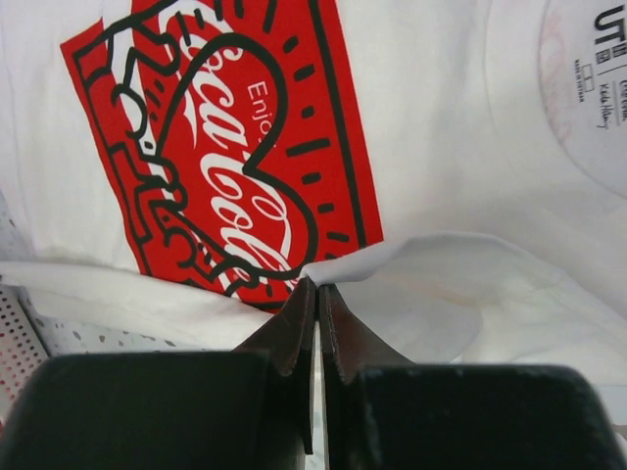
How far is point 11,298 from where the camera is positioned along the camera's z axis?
1.773 feet

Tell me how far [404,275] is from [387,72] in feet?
0.379

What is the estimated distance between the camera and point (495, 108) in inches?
7.54

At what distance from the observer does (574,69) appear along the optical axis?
172 millimetres

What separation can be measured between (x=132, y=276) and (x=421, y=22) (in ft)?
1.125

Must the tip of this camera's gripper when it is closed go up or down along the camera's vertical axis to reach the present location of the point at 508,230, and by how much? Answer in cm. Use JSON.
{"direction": "up", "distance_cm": 2.4}

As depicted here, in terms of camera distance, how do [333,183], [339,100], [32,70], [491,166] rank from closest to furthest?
[491,166] < [339,100] < [333,183] < [32,70]

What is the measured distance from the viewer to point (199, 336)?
14.15 inches

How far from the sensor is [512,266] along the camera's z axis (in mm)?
208

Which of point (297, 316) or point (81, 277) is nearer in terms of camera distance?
point (297, 316)

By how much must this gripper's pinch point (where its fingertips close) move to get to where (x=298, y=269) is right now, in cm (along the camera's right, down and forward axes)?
(-1.6, 0.3, 13.6)

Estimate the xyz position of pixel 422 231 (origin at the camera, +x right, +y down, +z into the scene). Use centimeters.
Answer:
(6.1, -0.6, 23.1)

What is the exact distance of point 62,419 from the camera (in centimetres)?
3.0

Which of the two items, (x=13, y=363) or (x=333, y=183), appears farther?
(x=13, y=363)

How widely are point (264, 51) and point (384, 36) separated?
0.255 ft

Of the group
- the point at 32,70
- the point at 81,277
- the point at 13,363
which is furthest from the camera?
the point at 13,363

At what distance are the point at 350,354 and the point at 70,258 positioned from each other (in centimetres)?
46.9

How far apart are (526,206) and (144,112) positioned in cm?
28.1

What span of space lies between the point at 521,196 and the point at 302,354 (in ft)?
0.559

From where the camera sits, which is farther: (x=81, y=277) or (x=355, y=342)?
(x=81, y=277)

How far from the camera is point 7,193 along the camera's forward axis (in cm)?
45.8

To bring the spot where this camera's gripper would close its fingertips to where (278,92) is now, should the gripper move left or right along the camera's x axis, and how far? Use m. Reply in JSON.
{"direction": "left", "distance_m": 0.026}

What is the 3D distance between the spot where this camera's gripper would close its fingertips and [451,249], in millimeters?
96

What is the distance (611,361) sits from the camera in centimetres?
20.6

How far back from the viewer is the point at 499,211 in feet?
0.680

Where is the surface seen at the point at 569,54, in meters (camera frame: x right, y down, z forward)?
(0.111, -0.084, 0.170)

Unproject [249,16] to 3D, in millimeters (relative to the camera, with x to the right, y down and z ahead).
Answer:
(-44, -138, 234)
